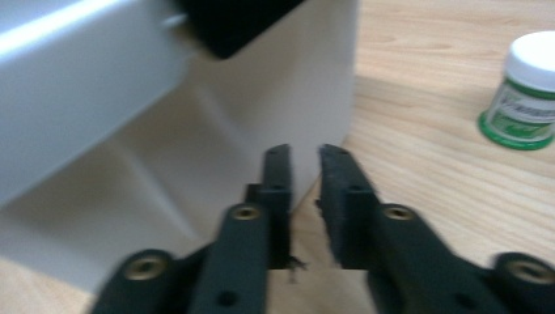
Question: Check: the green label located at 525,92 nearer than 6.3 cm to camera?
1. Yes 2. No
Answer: 2

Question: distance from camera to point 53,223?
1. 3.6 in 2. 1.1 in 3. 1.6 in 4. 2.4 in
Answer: 4

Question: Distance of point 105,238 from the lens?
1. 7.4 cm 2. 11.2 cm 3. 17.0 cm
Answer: 1

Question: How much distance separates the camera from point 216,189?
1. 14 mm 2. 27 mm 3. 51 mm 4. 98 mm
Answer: 4

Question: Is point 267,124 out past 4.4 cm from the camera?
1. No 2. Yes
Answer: 2

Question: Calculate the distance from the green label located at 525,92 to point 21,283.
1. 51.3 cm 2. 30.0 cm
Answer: 2

